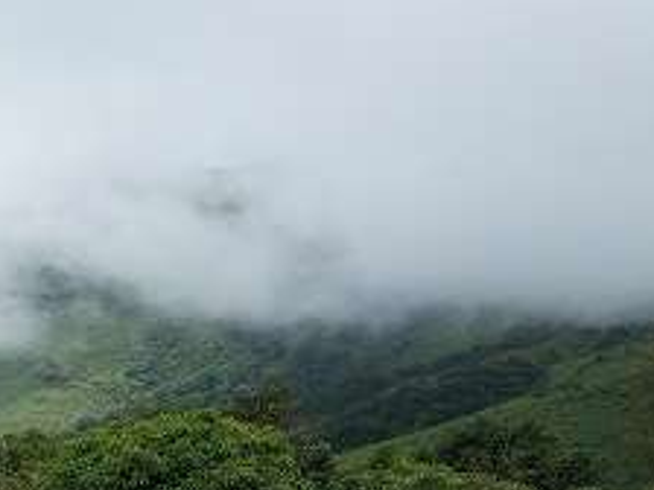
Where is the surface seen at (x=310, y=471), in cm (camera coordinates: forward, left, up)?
(2943, 38, -569)

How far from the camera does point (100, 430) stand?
23.7 meters

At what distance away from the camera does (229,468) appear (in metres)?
20.8

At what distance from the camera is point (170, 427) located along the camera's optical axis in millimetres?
22205

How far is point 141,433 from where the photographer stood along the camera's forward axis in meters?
22.1

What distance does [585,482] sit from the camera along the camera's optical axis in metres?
61.2

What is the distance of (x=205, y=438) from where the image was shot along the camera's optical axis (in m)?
21.8

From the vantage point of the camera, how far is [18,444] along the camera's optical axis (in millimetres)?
38274

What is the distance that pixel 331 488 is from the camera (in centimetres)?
2838

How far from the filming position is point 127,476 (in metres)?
21.0
